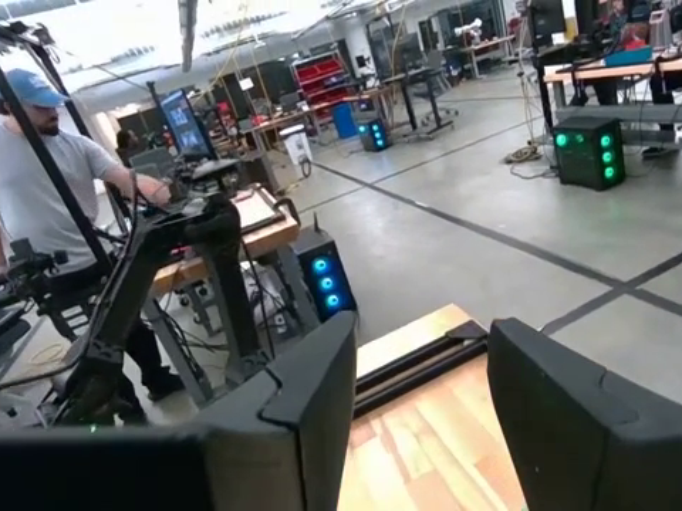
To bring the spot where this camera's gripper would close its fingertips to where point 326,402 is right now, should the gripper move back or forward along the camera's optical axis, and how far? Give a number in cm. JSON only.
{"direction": "back", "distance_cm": 3.2}

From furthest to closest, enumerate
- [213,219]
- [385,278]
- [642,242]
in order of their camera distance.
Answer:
[385,278] → [642,242] → [213,219]

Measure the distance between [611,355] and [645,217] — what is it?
132.1 centimetres

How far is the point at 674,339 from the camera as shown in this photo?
1751 mm

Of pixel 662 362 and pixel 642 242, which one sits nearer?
pixel 662 362

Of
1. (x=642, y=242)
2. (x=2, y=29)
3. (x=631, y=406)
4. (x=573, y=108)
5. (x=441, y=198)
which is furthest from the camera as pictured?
(x=441, y=198)

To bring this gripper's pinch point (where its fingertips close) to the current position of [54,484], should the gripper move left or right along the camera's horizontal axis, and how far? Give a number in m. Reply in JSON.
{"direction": "left", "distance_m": 0.043}

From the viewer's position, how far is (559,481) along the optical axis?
69 mm

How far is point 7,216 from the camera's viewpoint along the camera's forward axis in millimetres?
1941

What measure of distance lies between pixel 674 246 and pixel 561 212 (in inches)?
34.53

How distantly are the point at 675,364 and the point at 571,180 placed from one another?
6.908ft

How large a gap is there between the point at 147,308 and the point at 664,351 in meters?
2.063

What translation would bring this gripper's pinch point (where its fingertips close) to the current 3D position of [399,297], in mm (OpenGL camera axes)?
(345, -237, -2699)

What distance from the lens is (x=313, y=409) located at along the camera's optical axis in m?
0.068

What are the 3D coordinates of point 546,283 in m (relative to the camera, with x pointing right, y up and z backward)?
(1.117, -0.150, -2.414)

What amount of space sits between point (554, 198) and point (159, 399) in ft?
9.734

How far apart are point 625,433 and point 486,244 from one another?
3157mm

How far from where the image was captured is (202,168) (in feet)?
10.994

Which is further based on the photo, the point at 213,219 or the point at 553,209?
the point at 553,209

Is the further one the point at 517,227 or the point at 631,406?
the point at 517,227

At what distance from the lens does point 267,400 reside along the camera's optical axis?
0.218 feet

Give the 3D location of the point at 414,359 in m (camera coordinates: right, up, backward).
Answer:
(0.134, -0.189, -0.830)

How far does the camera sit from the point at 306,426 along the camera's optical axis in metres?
0.065

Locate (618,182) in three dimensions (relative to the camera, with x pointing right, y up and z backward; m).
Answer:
(2.050, 0.541, -3.214)

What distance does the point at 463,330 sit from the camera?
2.791 feet

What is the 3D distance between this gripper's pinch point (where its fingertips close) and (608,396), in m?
0.049

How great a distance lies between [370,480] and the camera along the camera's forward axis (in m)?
0.648
